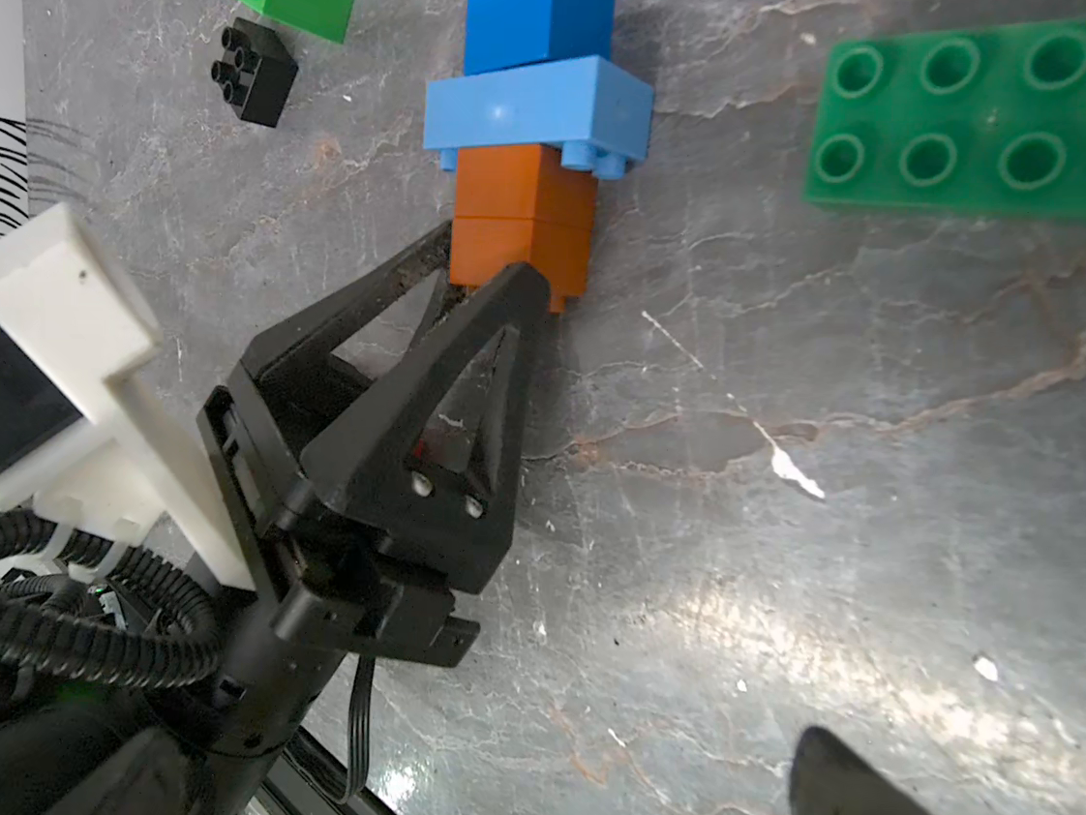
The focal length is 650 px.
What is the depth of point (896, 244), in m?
0.152
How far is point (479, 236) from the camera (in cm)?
19.7
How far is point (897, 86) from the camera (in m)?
0.134
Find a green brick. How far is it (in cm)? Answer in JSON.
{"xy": [965, 123], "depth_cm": 12.7}
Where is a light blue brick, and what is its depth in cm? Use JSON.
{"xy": [578, 104], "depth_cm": 17.1}
